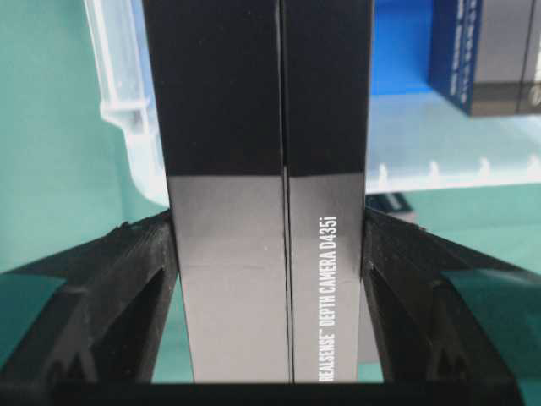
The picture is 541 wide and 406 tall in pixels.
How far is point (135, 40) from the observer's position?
275 mm

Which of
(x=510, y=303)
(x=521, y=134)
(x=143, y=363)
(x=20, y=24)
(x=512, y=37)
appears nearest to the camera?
(x=510, y=303)

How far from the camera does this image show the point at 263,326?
0.166 meters

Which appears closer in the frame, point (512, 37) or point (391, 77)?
point (512, 37)

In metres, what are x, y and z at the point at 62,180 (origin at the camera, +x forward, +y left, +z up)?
(0.470, 0.174, 0.016)

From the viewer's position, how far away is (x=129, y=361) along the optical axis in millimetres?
126

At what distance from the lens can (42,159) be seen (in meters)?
0.461

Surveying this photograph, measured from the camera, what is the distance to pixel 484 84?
13.84 inches

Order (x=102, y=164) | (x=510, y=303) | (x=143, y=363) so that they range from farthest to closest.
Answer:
(x=102, y=164), (x=143, y=363), (x=510, y=303)

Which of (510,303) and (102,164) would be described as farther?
(102,164)

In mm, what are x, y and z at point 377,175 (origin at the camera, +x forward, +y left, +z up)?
(321, -69, 14)

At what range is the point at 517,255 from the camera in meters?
0.525

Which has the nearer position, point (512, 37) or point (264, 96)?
point (264, 96)

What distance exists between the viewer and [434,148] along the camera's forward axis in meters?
0.353

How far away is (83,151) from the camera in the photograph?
1.509ft

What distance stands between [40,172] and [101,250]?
1.253 feet

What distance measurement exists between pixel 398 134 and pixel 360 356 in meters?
0.200

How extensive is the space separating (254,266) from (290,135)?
4.1cm

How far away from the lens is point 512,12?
13.12 inches

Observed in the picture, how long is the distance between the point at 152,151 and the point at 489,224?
0.351 m

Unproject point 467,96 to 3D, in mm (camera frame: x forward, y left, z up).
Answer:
(363, -139, 69)

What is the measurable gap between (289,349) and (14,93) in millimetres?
364

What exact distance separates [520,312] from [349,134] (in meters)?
0.066
